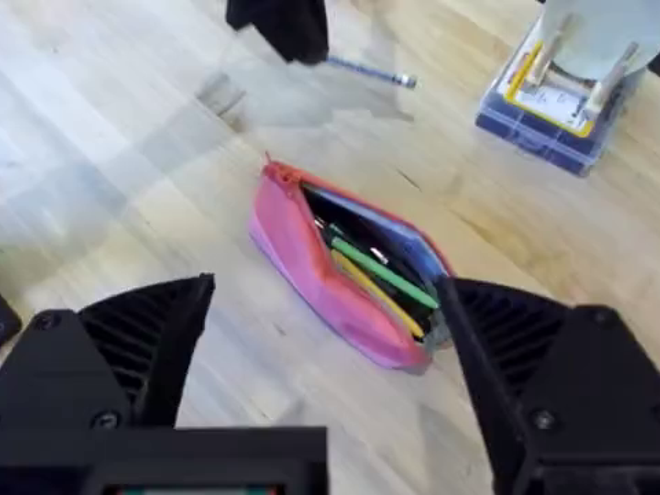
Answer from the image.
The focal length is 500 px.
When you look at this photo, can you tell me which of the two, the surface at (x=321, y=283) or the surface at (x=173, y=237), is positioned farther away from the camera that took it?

The surface at (x=173, y=237).

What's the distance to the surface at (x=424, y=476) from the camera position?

43.8 cm.

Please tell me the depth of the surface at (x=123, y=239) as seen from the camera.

51.5 cm.

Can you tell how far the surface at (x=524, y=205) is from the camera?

53.6 cm.

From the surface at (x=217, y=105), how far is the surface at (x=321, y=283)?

27.0 cm.

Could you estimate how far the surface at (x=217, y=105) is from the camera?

57.8 cm.

